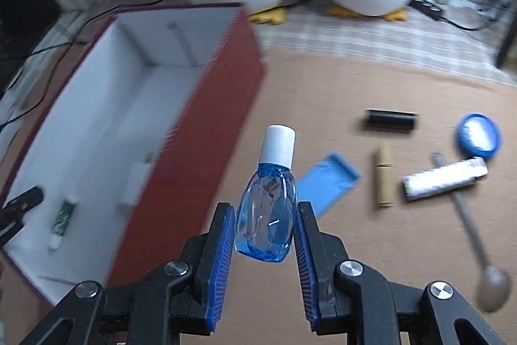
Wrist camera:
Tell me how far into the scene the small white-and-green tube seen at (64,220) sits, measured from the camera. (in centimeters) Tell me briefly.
About 28.9 centimetres from the camera.
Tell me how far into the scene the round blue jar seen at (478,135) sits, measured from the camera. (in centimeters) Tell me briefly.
About 24.2 centimetres from the camera.
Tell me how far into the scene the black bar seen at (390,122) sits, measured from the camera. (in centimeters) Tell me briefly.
About 27.3 centimetres from the camera.
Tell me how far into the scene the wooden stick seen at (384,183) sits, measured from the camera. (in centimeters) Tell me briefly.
About 24.5 centimetres from the camera.
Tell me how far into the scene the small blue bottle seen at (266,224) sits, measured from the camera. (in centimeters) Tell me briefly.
About 11.6 centimetres from the camera.
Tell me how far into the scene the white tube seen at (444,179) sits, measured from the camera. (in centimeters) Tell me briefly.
About 23.0 centimetres from the camera.
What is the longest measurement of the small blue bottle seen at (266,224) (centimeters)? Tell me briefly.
Somewhere around 6.0 centimetres.
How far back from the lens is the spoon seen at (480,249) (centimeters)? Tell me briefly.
It's roughly 20.1 centimetres from the lens.
